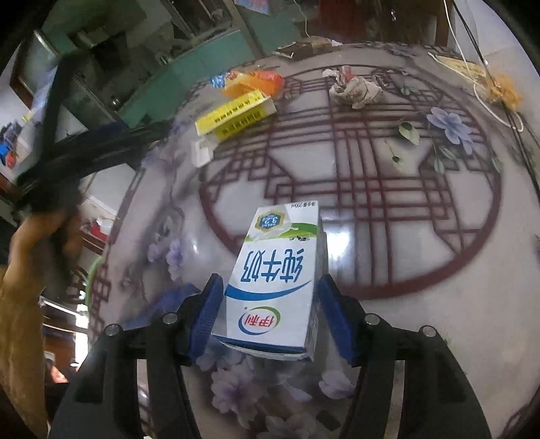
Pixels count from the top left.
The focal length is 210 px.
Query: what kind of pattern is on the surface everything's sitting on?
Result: flowers and a brown grid
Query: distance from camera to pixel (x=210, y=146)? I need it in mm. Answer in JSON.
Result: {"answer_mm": 310}
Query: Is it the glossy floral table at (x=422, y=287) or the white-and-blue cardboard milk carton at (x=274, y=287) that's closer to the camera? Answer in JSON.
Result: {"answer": "white-and-blue cardboard milk carton"}
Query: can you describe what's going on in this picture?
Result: a black gripper is reaching toward a white carton with blue writing and some green on it, over a shiny flower-patterned table. further back there's a yellow packet, something orange and a crumpled brownish thing. a blurry hand holding something dark comes in from the left, and there's clutter around the table edges.
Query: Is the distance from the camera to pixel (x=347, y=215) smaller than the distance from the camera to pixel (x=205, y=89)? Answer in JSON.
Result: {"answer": true}
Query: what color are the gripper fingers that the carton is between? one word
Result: black
